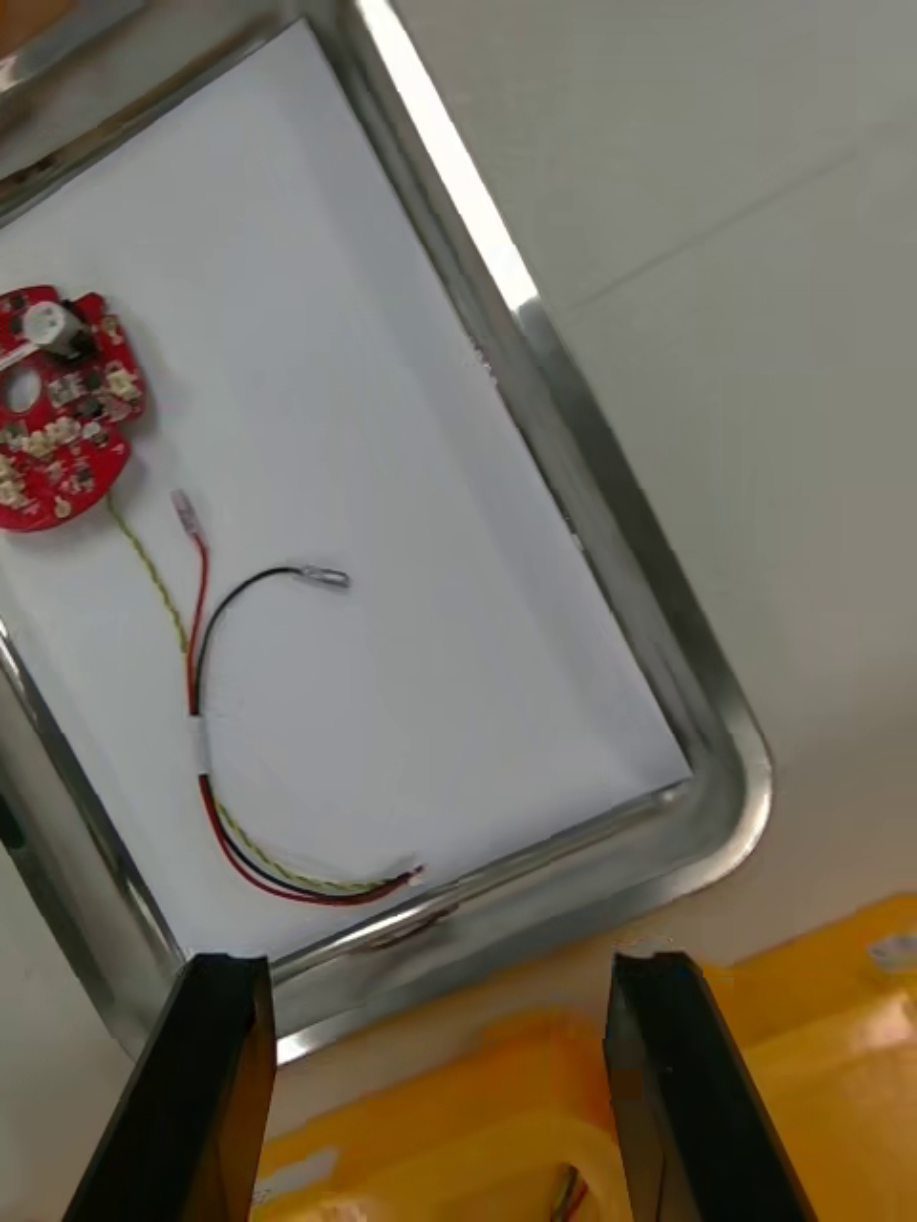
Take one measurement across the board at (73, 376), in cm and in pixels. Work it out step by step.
Physical size ≈ 8.1 cm
Endpoints: (73, 300), (73, 518)
Apparent size = 518 - 300 = 218 px
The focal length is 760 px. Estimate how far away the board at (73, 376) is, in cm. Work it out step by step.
Depth = focal length × physical size / apparent size = 760 × 8.1 / 218 = 28.2 cm
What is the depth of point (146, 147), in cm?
27.0
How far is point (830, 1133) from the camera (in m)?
0.279
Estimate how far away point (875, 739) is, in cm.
26.6
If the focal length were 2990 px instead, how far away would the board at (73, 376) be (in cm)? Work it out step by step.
Depth = focal length × physical size / apparent size = 2990 × 8.1 / 218 = 111.1 cm
